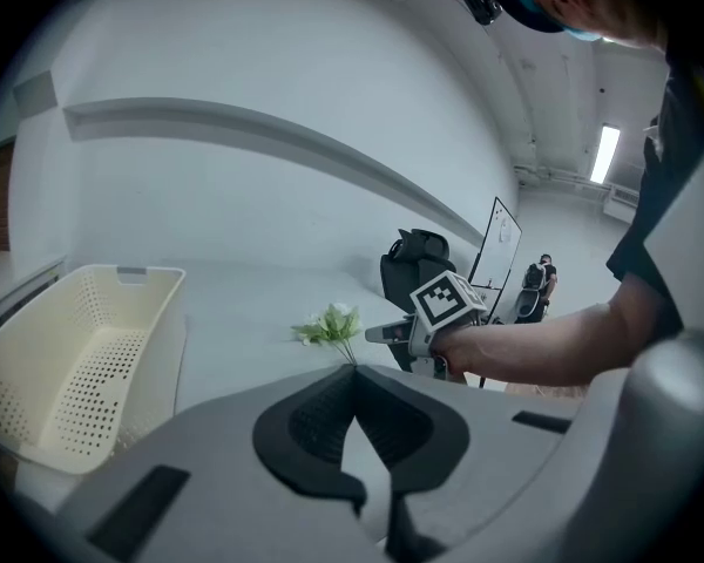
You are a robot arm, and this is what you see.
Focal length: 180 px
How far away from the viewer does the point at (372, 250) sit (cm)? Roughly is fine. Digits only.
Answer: 139
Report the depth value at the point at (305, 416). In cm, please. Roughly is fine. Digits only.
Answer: 6
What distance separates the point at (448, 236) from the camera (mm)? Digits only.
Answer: 1909
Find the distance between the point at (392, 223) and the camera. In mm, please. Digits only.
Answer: 1403
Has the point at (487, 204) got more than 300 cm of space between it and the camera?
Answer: No
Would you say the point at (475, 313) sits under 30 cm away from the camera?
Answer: Yes
